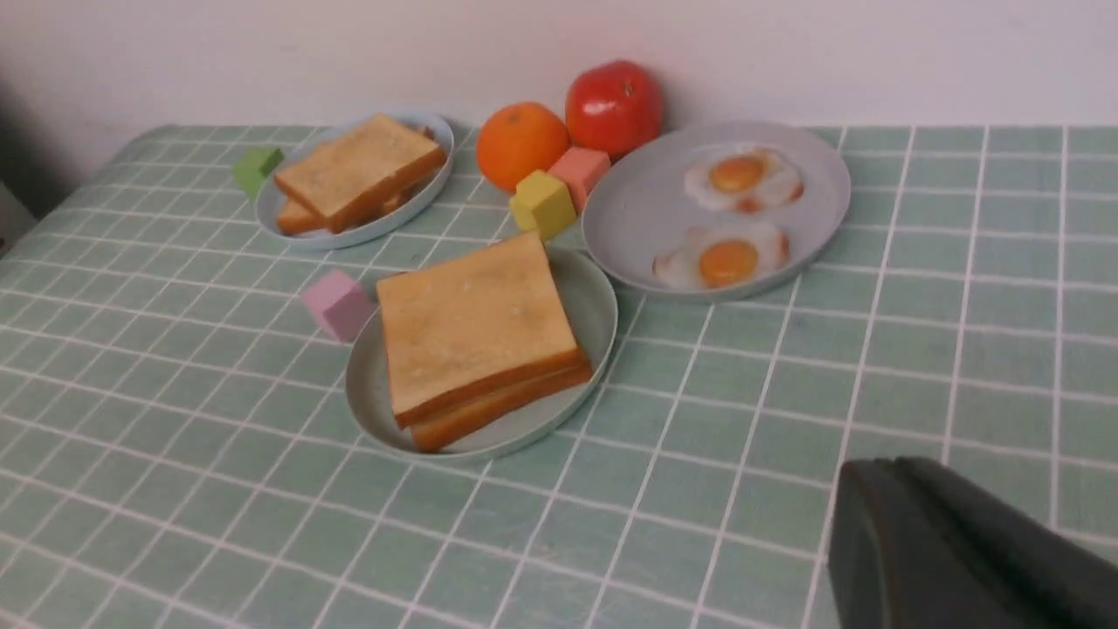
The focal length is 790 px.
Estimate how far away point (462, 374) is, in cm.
47.2
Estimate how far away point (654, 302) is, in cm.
53.7
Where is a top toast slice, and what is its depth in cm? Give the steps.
Pixel: (479, 335)
Edges: (387, 355), (557, 292)
Apparent span = √((557 - 387)² + (355 - 292)²) = 181 px
True span ≈ 11.3 cm
Distance = focal length · true span / apparent span = 790 · 11.3 / 181 = 49.3 cm
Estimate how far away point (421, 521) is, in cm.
45.9
